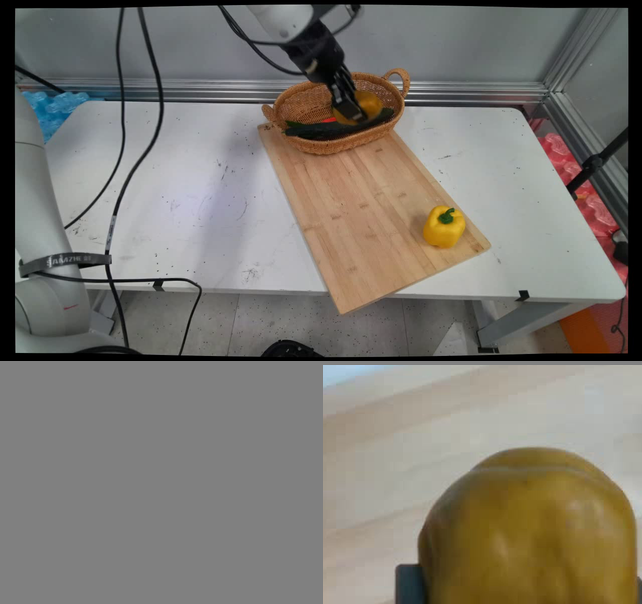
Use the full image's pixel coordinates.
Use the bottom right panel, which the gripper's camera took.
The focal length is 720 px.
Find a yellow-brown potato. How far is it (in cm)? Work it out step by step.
Position in the image: (531, 580)
Edges: (427, 587), (636, 577)
Size in the image = √((636 - 427)² + (587 - 577)²) = 209 px
Real size ≈ 4.3 cm
Depth = focal length × real size / size in the image = 720 × 4.3 / 209 = 14.8 cm
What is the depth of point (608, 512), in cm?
15.0
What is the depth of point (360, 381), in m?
0.450
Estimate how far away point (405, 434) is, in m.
0.437
